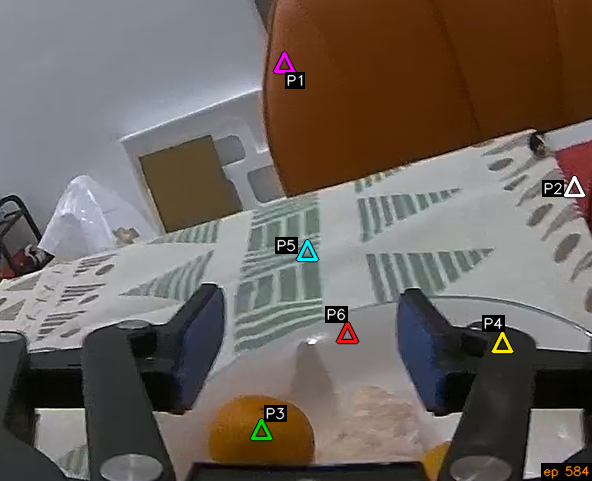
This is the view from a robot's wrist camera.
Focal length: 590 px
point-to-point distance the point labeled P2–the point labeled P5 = 18 cm
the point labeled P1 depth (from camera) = 64 cm
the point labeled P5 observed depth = 40 cm
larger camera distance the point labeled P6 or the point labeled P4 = The point labeled P6
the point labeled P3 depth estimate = 23 cm
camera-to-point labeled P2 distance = 36 cm
